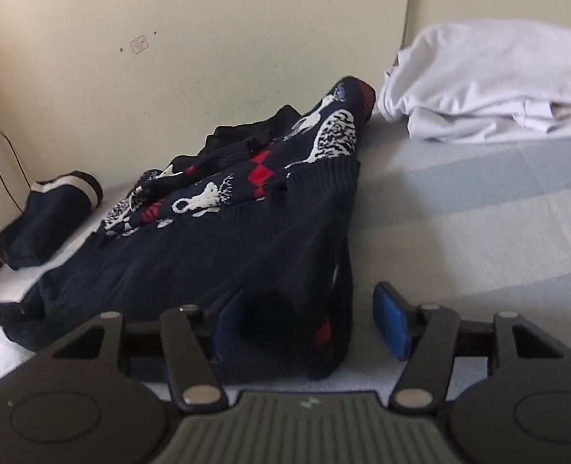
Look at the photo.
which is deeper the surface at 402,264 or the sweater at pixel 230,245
Comparing how far the surface at 402,264 and the sweater at pixel 230,245 are from the camera, the farther is the sweater at pixel 230,245.

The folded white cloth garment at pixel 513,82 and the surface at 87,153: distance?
Between the folded white cloth garment at pixel 513,82 and the surface at 87,153, the distance is 754 mm.

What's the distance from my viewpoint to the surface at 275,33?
Looking through the camera, the surface at 275,33 is about 441 mm away.

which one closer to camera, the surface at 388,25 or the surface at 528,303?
In the depth comparison of the surface at 388,25 and the surface at 528,303, the closer one is the surface at 528,303.

